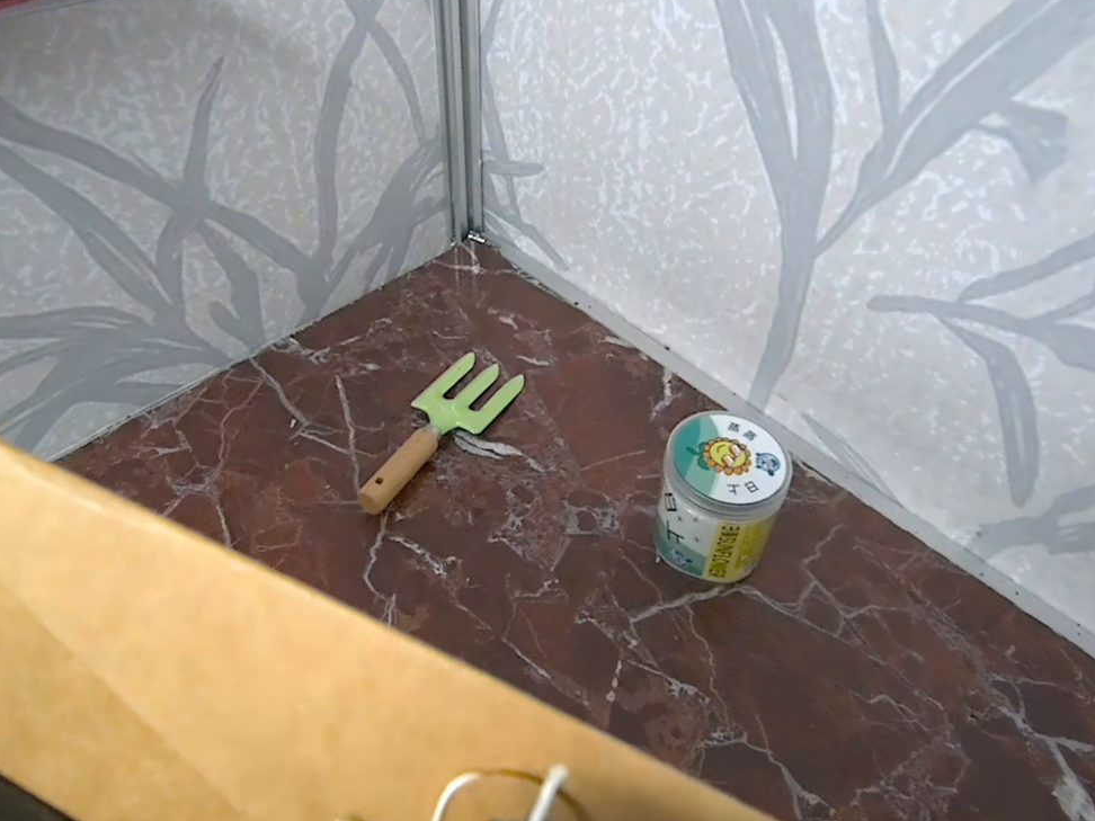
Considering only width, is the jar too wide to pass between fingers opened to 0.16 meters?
No
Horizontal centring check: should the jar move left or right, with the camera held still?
left
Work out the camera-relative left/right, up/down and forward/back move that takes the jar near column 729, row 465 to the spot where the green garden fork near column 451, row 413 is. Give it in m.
0.199 left, 0.034 up and 0.136 forward
